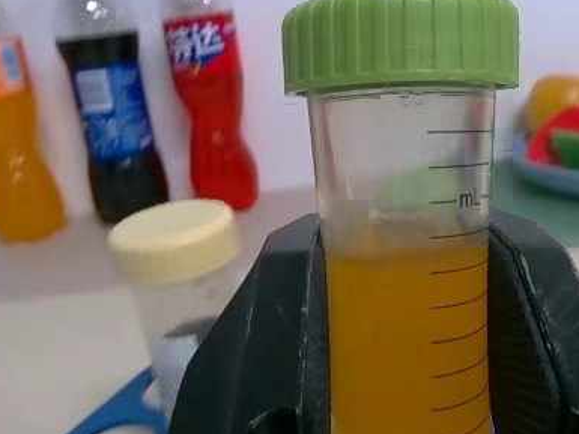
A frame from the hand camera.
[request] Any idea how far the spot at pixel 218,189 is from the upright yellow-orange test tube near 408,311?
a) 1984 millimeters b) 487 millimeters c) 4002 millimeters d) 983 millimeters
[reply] b) 487 millimeters
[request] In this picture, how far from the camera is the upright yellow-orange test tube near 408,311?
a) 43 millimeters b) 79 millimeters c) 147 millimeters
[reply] b) 79 millimeters
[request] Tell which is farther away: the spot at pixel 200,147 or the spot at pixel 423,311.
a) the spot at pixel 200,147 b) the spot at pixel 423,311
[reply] a) the spot at pixel 200,147
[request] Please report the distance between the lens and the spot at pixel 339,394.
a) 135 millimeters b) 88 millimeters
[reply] b) 88 millimeters
